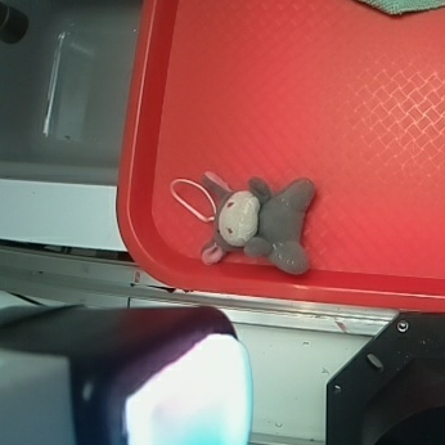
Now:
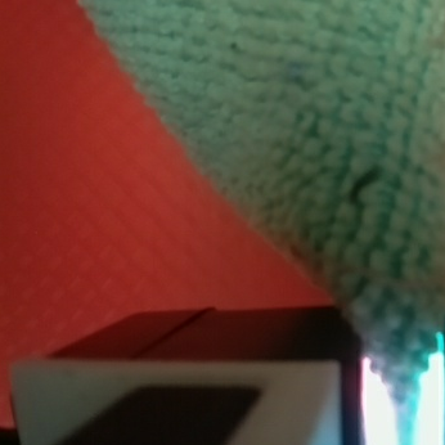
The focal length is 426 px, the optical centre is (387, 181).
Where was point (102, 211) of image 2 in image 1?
[272, 27]
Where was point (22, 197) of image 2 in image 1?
[233, 21]
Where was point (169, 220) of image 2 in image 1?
[304, 31]
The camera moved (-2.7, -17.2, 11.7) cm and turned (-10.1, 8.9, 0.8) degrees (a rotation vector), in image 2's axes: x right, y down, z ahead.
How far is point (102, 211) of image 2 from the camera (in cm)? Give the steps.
In image 1: (272, 27)
Lens distortion: too large to triangulate
Depth by eye ≈ 14.8 cm
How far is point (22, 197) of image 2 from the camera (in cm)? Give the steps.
In image 1: (233, 21)
Lens distortion: too large to triangulate
Depth by eye ≈ 14.4 cm
